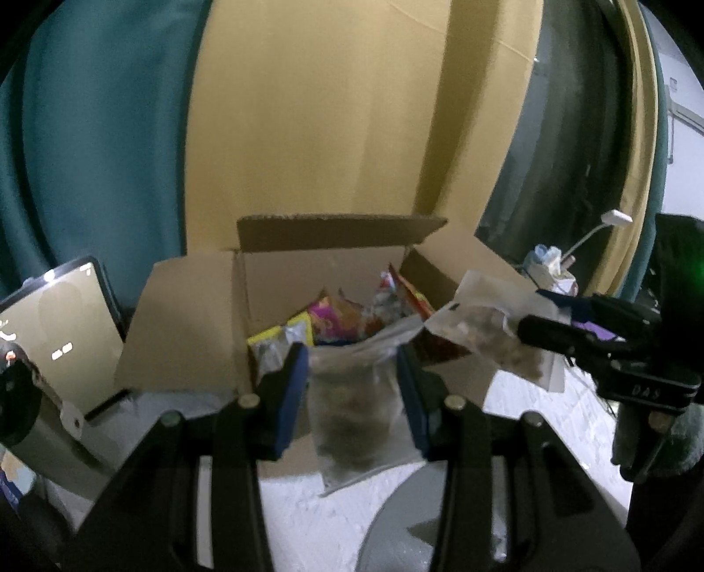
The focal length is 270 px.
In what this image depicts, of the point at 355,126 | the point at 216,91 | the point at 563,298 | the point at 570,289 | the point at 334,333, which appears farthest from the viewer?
the point at 570,289

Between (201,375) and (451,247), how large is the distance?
0.39 m

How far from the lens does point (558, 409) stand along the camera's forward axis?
0.31 metres

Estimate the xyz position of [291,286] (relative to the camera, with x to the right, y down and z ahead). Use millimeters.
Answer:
(-89, 2, 398)

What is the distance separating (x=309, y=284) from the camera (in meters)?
0.41

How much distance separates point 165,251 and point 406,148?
0.38 meters

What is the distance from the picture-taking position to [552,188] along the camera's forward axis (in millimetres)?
827

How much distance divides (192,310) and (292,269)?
0.18 metres

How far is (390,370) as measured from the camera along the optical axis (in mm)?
130

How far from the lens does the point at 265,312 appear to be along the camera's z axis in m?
0.40

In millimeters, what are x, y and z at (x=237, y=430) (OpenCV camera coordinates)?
(-32, 42, 64)

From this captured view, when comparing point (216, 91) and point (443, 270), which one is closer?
point (216, 91)

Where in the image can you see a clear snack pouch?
[352,414]

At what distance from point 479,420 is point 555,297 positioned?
0.517 feet

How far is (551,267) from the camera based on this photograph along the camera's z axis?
46.0cm

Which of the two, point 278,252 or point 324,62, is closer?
point 324,62

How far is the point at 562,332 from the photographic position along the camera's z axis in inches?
4.66

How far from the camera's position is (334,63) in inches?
8.89
